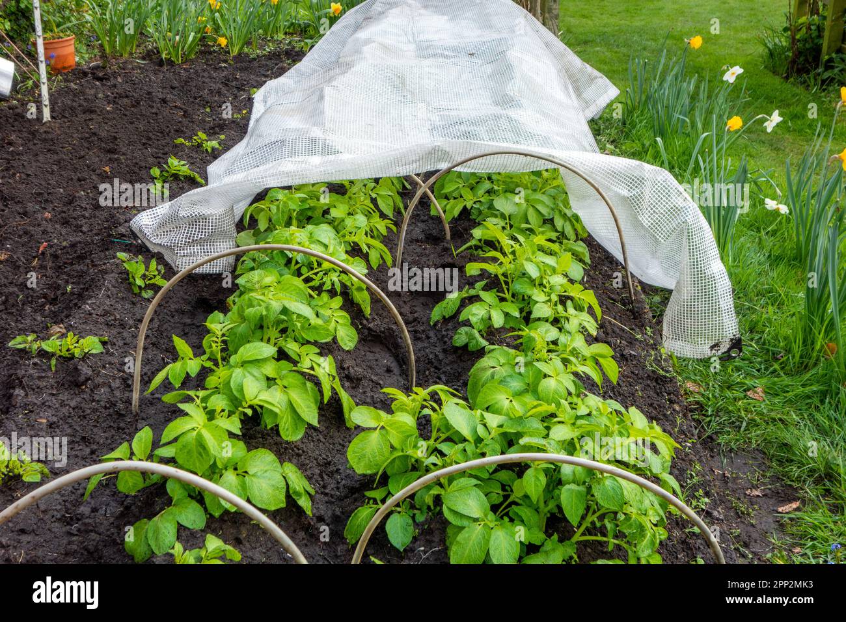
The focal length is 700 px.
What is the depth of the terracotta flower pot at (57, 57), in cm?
455.5
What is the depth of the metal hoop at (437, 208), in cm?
285.6
